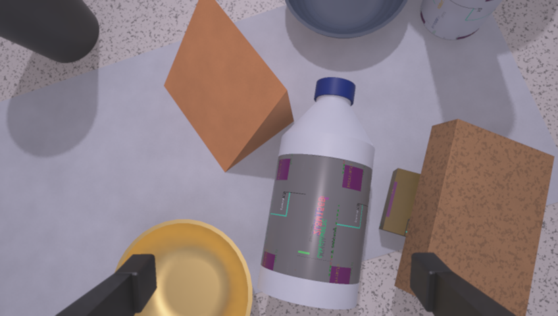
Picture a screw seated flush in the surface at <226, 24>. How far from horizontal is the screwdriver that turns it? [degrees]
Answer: 45 degrees
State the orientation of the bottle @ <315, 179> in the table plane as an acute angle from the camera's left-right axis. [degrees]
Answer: 81 degrees
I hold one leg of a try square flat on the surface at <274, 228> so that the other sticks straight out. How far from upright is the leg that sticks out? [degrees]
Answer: 53 degrees
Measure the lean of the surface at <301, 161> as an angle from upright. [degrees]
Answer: 63 degrees
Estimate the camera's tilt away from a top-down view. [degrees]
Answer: 12 degrees
